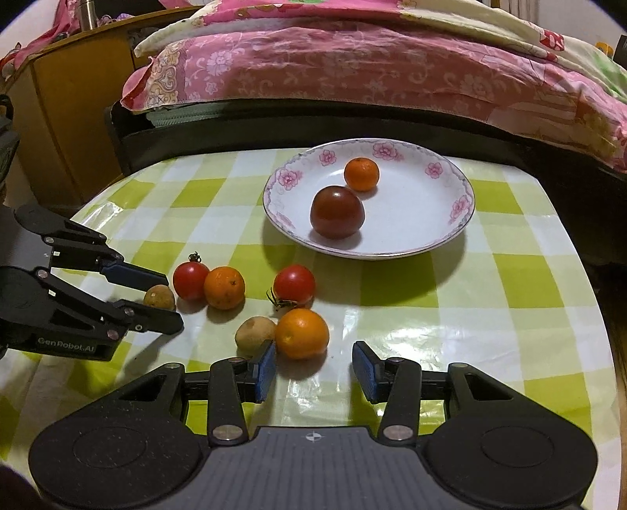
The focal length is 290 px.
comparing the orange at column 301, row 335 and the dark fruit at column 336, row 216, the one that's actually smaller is the orange.
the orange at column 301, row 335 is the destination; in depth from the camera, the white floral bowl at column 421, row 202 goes closer
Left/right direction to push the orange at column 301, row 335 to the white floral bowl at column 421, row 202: right.
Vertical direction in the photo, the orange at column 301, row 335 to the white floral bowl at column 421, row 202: up.
